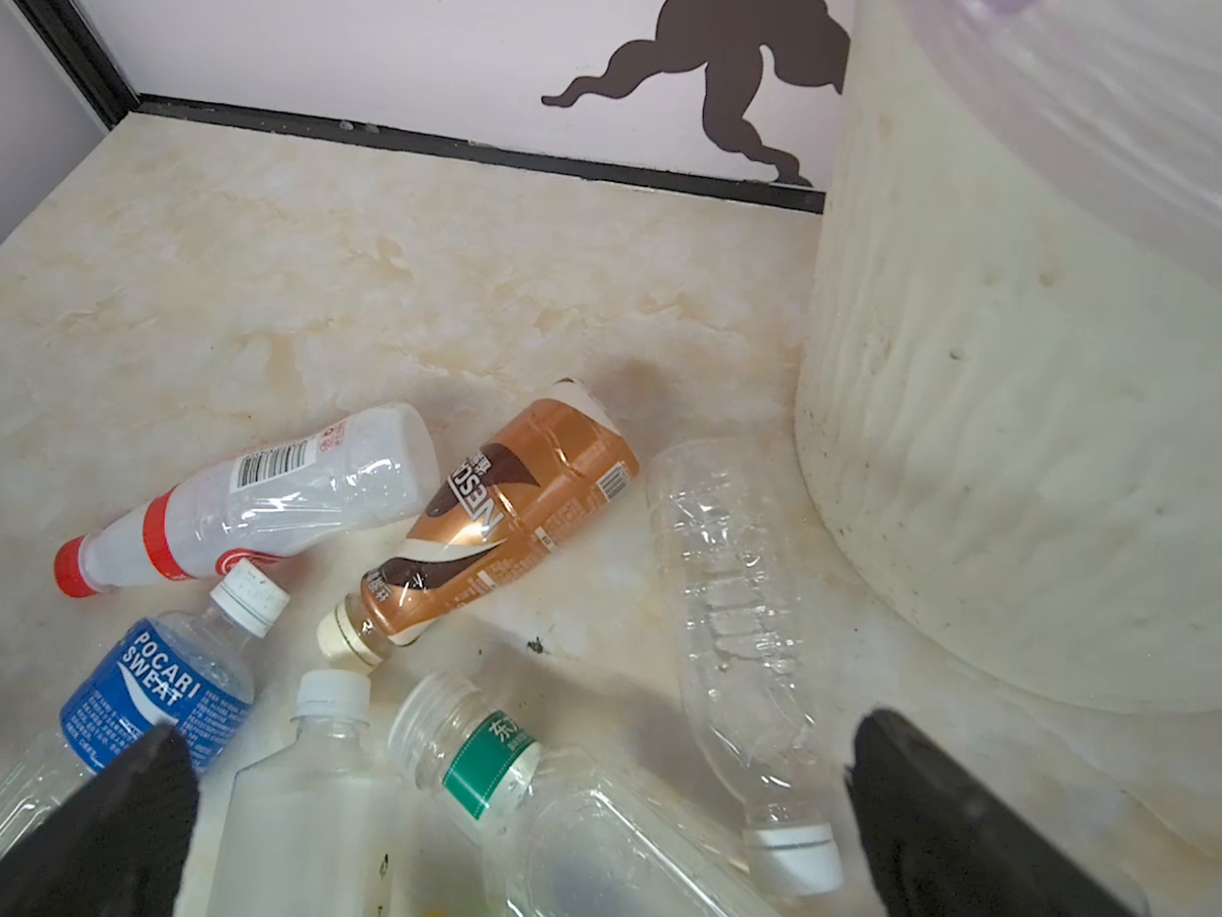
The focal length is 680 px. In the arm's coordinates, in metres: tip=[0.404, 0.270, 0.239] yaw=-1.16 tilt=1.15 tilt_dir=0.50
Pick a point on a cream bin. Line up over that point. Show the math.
Cream bin: at (1102, 473)
Where the gripper would land: (614, 869)
Gap right in the picture ≈ 0.132 m
Gap up in the picture ≈ 0.062 m
Picture right, in the arm's axes = (cos(yaw), sin(yaw)) = (cos(-1.16), sin(-1.16)) = (0.399, -0.917)
Picture up, in the arm's axes = (-sin(yaw), cos(yaw)) = (0.917, 0.399)
Move = gap right × picture right + gap up × picture up = 0.132 × (0.399, -0.917) + 0.062 × (0.917, 0.399) = (0.110, -0.096) m
Target = tip + move = (0.404, 0.270) + (0.110, -0.096) = (0.514, 0.174) m
Distance to move = √(0.110² + (-0.096)²) = 0.146 m
Already lined up (within 0.02 m)? 0.146 ≥ 0.02, so no
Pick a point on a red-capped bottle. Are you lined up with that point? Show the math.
Red-capped bottle: at (252, 503)
Where the gripper would land: (614, 869)
Gap right in the picture ≈ -0.158 m
Gap up in the picture ≈ 0.136 m
Picture right, in the arm's axes = (cos(yaw), sin(yaw)) = (cos(-1.16), sin(-1.16)) = (0.399, -0.917)
Picture up, in the arm's axes = (-sin(yaw), cos(yaw)) = (0.917, 0.399)
Move = gap right × picture right + gap up × picture up = -0.158 × (0.399, -0.917) + 0.136 × (0.917, 0.399) = (0.062, 0.199) m
Target = tip + move = (0.404, 0.270) + (0.062, 0.199) = (0.466, 0.469) m
Distance to move = √(0.062² + 0.199²) = 0.208 m
Lined up (within 0.02 m)? 0.208 ≥ 0.02, so no
